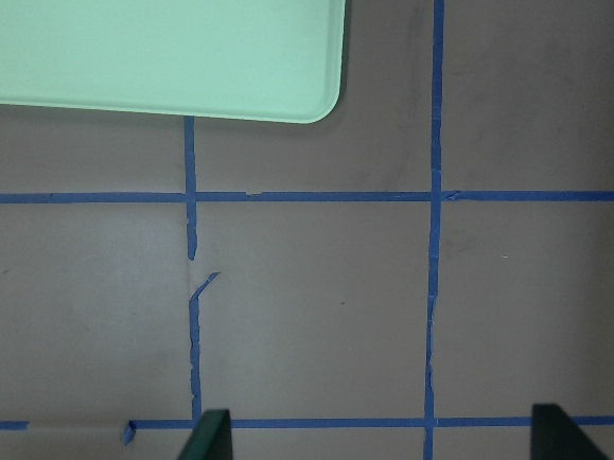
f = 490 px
The distance separating the mint-green tray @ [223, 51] from the fingertips is four hundred millimetres.
